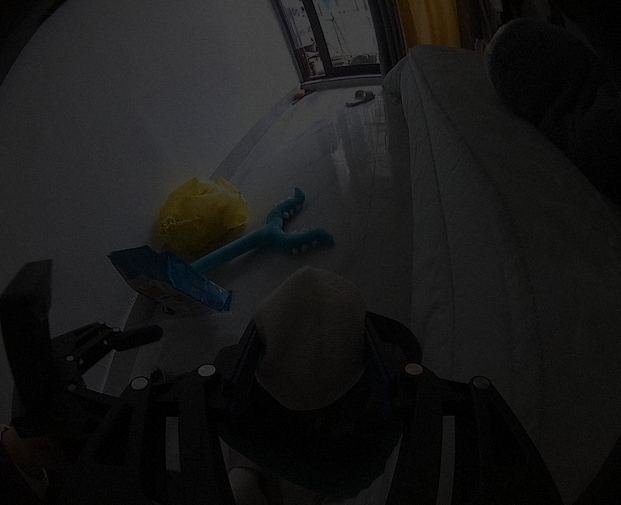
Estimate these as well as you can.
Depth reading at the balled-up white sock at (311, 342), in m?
~0.102 metres
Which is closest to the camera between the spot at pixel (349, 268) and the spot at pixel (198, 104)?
the spot at pixel (349, 268)
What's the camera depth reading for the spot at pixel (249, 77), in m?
~1.083 metres
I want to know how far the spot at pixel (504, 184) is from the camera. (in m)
~0.131 metres
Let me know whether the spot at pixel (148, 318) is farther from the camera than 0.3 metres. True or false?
true
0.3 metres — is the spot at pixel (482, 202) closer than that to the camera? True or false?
true
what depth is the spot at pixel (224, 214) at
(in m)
~0.761 metres
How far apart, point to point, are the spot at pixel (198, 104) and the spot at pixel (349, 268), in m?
~0.966 metres
